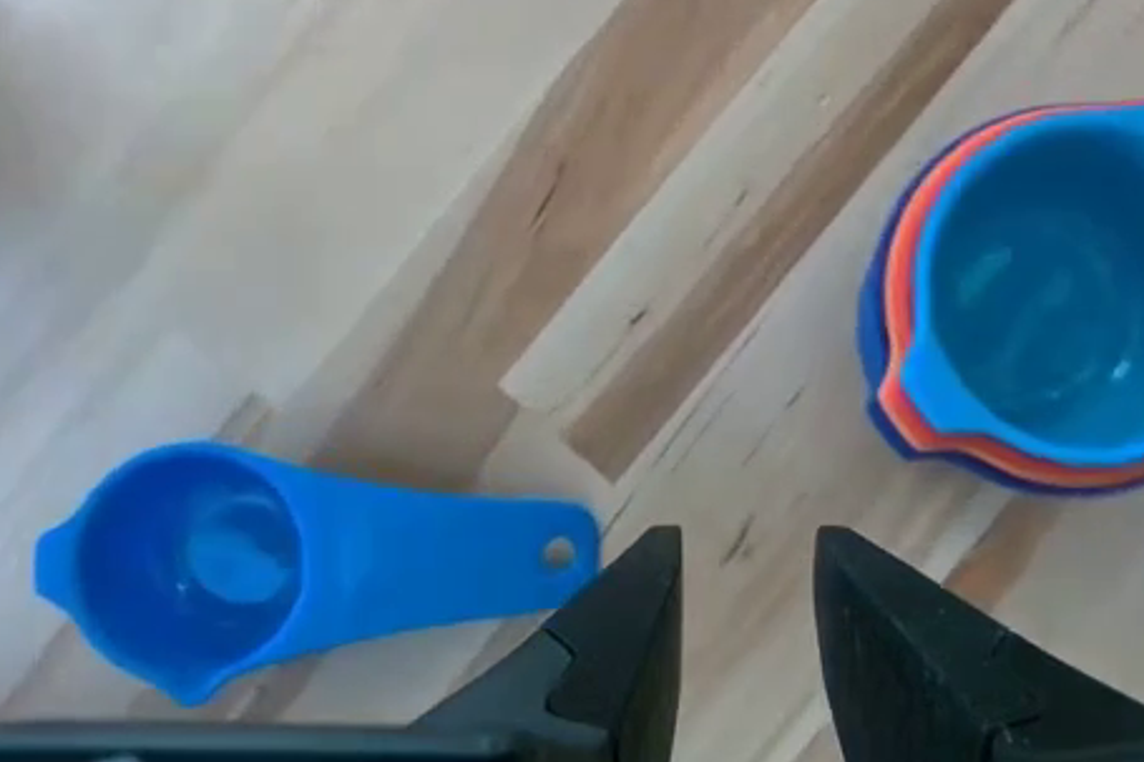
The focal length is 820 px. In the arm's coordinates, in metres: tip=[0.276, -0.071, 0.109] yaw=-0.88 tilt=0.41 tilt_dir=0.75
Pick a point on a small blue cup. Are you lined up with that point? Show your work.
Small blue cup: at (252, 552)
Going straight down, the gripper lands at: (735, 520)
Offset right in the image ≈ -0.136 m
Offset up in the image ≈ -0.008 m
Image right, in the arm's axes = (cos(yaw), sin(yaw)) = (cos(-0.88), sin(-0.88)) = (0.637, -0.771)
Image up, in the arm's axes = (-sin(yaw), cos(yaw)) = (0.771, 0.637)
Move = offset right * image right + offset up * image up = -0.136 * (0.637, -0.771) + (-0.008) * (0.771, 0.637) = (-0.093, 0.100) m
Target = tip + move = (0.276, -0.071) + (-0.093, 0.100) = (0.183, 0.029) m
Distance to move = sqrt((-0.093)^2 + 0.100^2) = 0.137 m
Lined up (within 0.02 m)? 0.137 >= 0.02, so no
